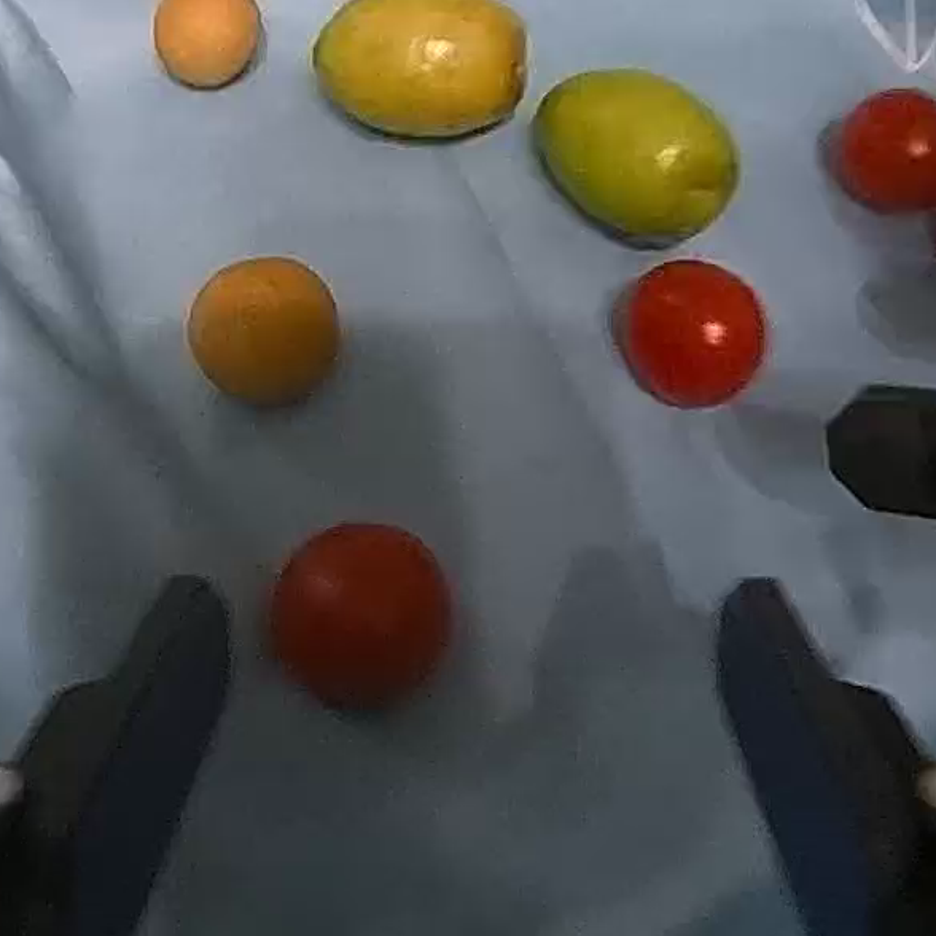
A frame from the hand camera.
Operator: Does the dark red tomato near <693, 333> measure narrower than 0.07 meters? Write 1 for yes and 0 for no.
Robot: 1
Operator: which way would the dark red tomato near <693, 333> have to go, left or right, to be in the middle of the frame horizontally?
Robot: left
